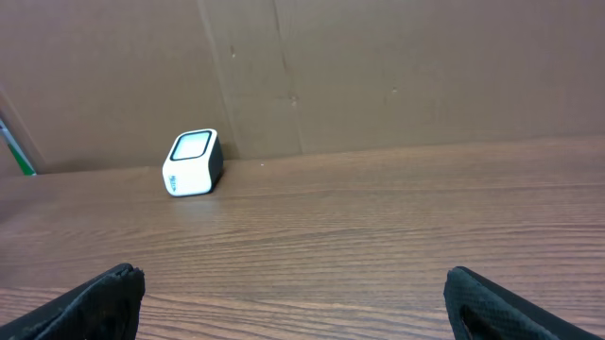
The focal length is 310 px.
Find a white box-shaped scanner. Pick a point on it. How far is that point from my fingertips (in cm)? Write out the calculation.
Where the fingertips would meet: pixel (299, 281), depth ≈ 9.5 cm
White box-shaped scanner: pixel (192, 169), depth ≈ 54.9 cm
Ahead = object depth − fingertip depth = 54.9 − 9.5 = 45.4 cm
Right of the fingertips ≈ -19.2 cm
Down from the fingertips ≈ -3.3 cm
Straight-line distance = √(ahead² + right² + down²) = √(45.4² + (-19.2)² + (-3.3)²) = 49.4 cm
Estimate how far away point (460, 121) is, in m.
0.560
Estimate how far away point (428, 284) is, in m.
0.304
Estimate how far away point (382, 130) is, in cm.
60.0
